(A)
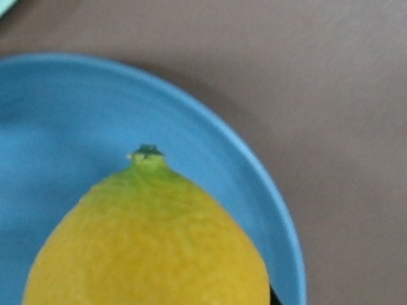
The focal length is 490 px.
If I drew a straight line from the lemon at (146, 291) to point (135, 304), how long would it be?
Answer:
0.003 m.
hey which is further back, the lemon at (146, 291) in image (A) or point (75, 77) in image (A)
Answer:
Point (75, 77) in image (A).
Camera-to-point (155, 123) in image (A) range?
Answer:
0.197 m.
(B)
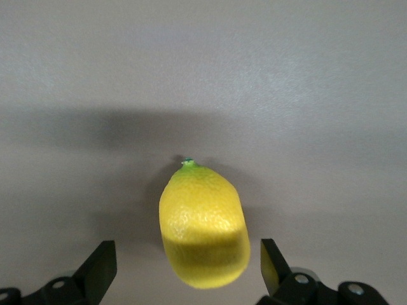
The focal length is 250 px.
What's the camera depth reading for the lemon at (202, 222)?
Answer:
0.141 m.
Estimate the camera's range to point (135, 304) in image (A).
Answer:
0.096 m.
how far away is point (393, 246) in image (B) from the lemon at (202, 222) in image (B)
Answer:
0.179 m.
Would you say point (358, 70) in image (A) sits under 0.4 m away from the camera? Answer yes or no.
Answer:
Yes.
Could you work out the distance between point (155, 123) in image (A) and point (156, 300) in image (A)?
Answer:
0.109 m.
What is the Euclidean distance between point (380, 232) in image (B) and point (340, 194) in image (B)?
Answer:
0.050 m.
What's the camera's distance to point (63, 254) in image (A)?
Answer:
0.108 m.
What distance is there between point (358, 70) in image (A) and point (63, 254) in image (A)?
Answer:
0.139 m.
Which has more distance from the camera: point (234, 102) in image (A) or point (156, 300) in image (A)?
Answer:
Point (234, 102) in image (A).
